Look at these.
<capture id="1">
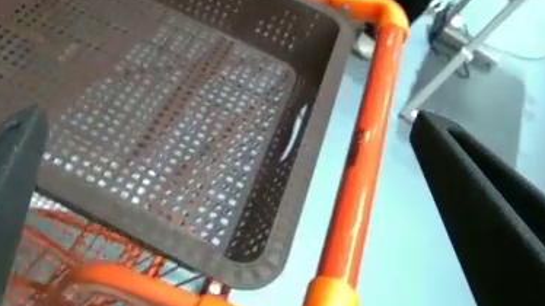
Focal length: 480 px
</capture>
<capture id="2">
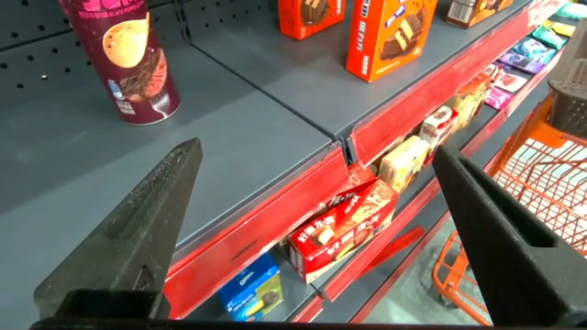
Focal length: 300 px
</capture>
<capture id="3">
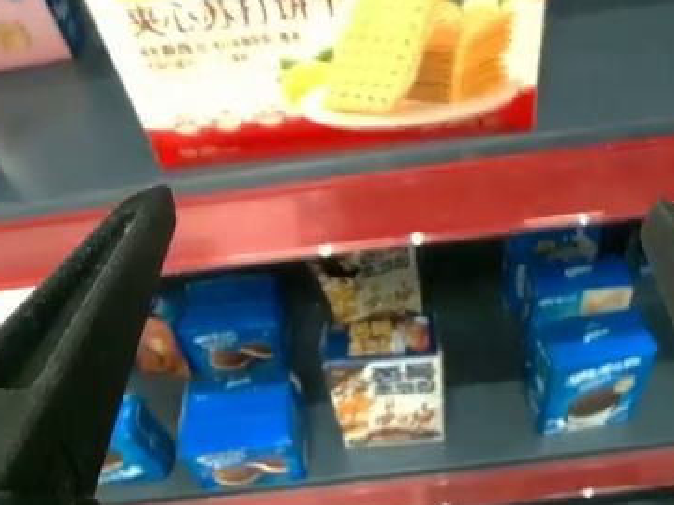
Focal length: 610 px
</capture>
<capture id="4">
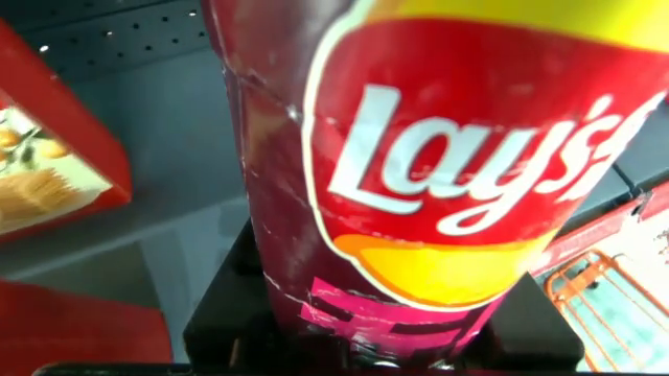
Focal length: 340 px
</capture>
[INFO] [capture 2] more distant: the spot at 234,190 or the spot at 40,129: the spot at 40,129
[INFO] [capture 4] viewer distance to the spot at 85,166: 8.1 inches
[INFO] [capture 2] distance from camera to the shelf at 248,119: 12.3 inches
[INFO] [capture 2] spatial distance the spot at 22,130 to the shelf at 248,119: 9.1 inches
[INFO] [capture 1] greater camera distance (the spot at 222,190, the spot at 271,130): the spot at 271,130
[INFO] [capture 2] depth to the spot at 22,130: 12.2 inches
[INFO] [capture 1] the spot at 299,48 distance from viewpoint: 22.6 inches
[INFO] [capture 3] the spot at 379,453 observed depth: 25.0 inches
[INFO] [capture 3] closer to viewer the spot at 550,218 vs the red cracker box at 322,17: the red cracker box at 322,17
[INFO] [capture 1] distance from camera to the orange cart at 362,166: 15.7 inches
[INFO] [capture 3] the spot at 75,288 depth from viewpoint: 3.9 inches
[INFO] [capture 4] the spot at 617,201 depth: 11.3 inches
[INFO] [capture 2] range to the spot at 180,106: 13.0 inches
